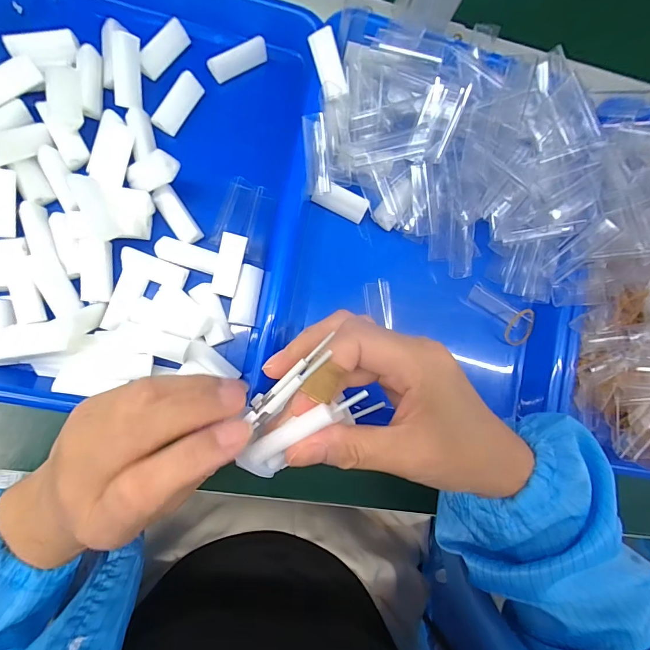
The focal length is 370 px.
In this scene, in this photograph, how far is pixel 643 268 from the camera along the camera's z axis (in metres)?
0.30

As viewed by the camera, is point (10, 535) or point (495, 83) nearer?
point (10, 535)

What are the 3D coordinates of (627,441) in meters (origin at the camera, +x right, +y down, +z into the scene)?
(0.265, 0.103, 0.326)

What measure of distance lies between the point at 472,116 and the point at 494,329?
0.17m

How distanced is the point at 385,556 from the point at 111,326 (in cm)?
32.6

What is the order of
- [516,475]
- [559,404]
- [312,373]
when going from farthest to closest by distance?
[559,404] > [516,475] > [312,373]

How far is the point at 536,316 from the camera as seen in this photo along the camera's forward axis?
32.5 cm

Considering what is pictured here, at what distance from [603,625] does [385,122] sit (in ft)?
1.14

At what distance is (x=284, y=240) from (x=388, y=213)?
0.10 meters

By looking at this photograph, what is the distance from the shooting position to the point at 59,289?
0.26m

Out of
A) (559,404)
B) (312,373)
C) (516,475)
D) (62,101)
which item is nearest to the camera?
(312,373)

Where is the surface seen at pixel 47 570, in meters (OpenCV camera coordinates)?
(-0.156, 0.138, 0.203)

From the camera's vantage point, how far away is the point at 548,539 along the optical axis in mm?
205

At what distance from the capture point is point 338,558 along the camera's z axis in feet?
1.06

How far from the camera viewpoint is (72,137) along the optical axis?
271 mm

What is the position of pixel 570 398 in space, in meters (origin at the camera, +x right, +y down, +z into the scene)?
(0.204, 0.061, 0.310)

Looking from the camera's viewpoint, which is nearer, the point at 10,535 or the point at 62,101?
the point at 10,535

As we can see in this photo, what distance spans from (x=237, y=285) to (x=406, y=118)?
0.582 feet

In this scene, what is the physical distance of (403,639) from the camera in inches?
12.89

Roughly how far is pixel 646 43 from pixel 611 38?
11.1 centimetres

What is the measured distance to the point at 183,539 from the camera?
0.33m

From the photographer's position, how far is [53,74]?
26.7cm

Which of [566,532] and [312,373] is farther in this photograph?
[566,532]
